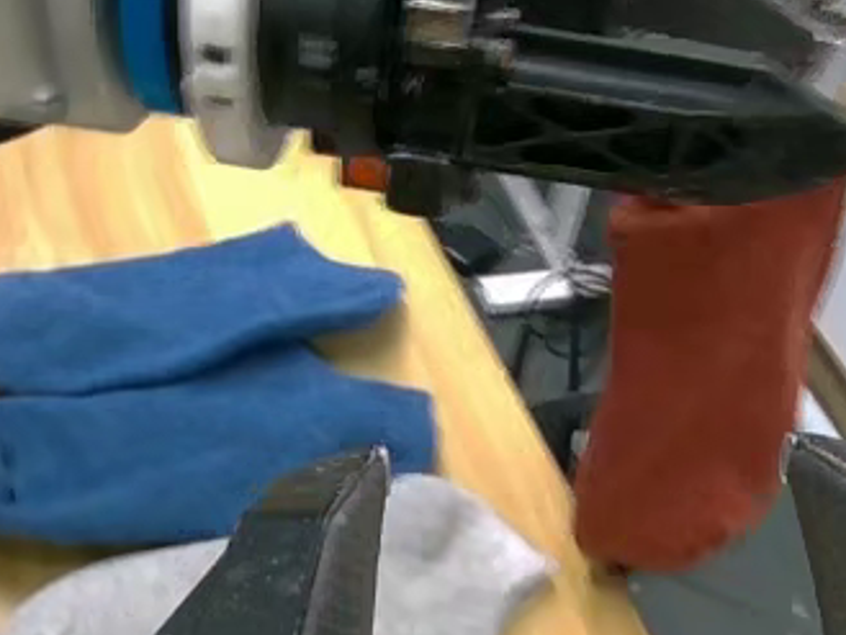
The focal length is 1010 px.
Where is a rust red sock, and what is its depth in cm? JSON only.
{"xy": [703, 376], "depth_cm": 33.8}
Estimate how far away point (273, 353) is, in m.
0.438
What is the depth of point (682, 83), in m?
0.187
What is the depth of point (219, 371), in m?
0.427
